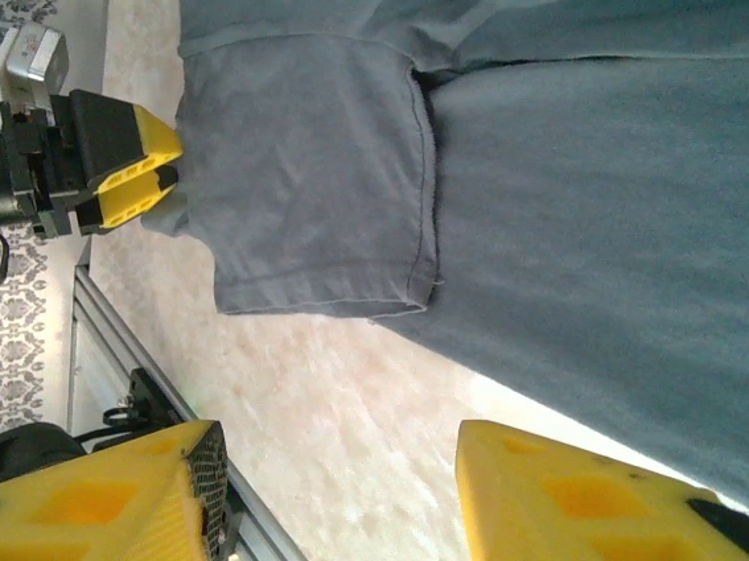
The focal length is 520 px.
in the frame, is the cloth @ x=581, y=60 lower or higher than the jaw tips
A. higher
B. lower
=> A
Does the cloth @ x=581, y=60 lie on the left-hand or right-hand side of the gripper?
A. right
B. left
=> A
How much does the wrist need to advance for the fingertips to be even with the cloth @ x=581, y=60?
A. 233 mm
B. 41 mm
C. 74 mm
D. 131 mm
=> D
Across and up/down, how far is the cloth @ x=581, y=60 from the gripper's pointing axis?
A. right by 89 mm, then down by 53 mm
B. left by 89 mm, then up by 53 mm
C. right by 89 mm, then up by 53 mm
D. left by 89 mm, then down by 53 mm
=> C
